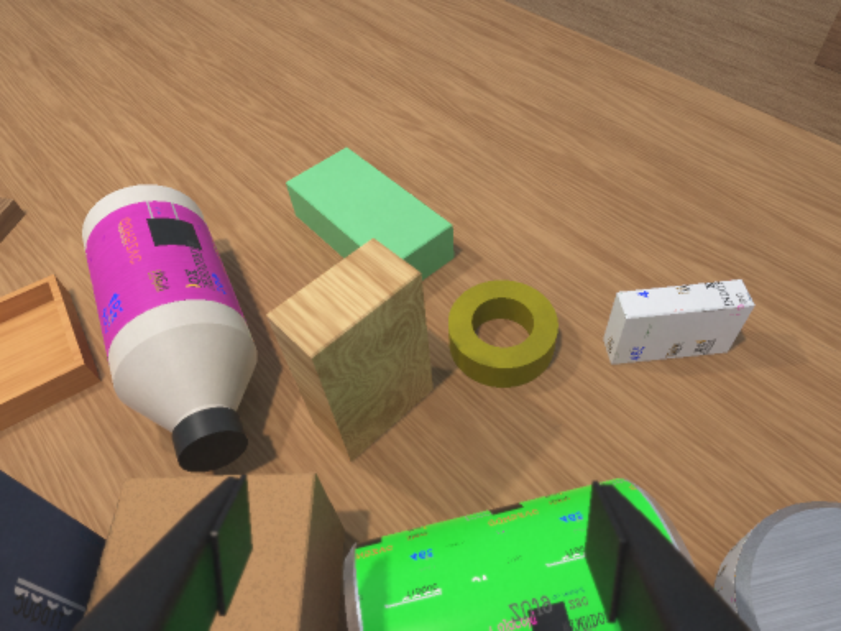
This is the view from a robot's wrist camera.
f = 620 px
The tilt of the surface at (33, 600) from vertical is 0 deg.
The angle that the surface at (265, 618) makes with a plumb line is 90 deg.
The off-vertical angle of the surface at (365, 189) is 90 deg.
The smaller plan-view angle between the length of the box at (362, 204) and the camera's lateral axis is 49 deg.
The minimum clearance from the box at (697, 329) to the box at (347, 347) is 93 mm.
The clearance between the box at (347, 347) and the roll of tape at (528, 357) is 18 mm.
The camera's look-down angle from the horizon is 53 deg.
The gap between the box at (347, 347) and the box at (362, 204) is 38 mm.
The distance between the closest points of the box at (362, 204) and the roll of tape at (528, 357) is 34 mm.
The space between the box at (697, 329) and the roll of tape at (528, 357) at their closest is 26 mm.
